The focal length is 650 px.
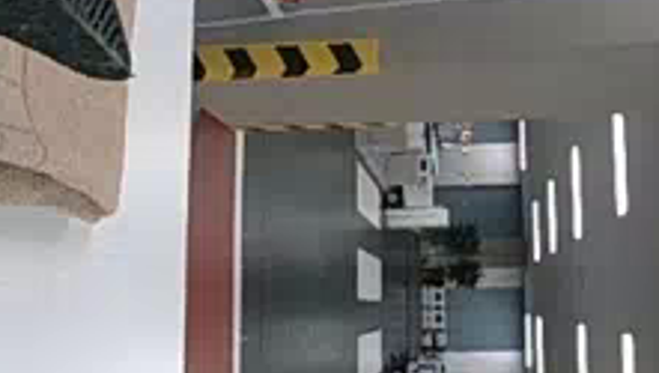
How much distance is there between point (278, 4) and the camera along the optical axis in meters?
2.27

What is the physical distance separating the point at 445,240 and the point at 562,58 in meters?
8.10

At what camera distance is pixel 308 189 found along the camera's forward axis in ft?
15.99

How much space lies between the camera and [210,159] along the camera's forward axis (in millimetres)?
3042

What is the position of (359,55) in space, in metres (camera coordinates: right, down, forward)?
(0.109, -0.453, 2.300)

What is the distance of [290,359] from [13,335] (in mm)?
3939

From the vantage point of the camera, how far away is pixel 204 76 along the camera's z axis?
8.015 feet

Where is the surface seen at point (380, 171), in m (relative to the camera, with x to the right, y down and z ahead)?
(0.668, -0.181, 8.391)

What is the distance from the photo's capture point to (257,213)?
370.9cm

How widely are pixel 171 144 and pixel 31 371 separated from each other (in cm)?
26.2

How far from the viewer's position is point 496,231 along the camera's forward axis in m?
9.99

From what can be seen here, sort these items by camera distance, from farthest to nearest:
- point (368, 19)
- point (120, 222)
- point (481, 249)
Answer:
point (481, 249) → point (368, 19) → point (120, 222)

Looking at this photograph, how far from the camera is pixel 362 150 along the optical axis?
23.586ft

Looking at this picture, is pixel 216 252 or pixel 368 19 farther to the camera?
pixel 216 252

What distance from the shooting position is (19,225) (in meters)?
0.41

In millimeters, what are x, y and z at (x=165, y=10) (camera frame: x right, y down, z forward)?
(-147, -158, 618)

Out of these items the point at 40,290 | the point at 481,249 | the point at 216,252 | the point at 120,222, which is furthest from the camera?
the point at 481,249

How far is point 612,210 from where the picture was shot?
21.717 feet

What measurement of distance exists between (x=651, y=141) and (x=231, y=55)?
13.669 ft

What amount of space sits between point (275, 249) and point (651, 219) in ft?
10.73

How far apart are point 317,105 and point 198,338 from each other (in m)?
1.16

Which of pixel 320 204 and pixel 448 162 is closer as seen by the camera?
pixel 320 204

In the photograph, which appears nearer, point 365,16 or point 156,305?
point 156,305
